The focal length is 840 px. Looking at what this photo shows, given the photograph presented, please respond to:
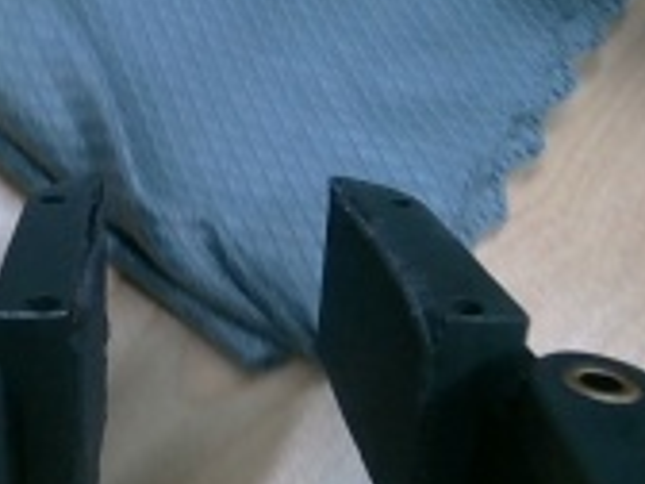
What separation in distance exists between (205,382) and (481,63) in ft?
0.250

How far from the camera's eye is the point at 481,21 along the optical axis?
15.6 cm

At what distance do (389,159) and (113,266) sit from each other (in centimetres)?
4.4

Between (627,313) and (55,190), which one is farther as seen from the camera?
(627,313)

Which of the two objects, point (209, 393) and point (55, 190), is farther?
point (209, 393)

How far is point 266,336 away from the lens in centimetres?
11.4

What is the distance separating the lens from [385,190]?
93 millimetres

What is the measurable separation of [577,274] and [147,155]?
0.237 feet

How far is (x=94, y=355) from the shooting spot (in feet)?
0.250

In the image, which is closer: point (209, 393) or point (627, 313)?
point (209, 393)

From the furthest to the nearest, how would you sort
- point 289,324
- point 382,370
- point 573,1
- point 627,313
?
1. point 573,1
2. point 627,313
3. point 289,324
4. point 382,370

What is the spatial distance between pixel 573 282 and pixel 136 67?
0.248 feet

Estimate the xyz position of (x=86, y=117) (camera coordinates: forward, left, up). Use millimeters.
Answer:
(102, 30, 16)

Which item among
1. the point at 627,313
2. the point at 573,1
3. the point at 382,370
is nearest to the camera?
the point at 382,370

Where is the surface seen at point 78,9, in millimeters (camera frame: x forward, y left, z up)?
(122, 37, 36)

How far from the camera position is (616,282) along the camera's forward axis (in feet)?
0.473

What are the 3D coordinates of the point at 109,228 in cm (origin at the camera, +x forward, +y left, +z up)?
(10.0, 2.6, 0.2)

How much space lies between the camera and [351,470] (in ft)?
0.376

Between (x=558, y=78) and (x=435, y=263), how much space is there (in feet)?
0.287

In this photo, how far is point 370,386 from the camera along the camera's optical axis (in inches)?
3.36

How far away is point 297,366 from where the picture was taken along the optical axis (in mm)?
114

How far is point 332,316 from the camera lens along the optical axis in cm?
9.4
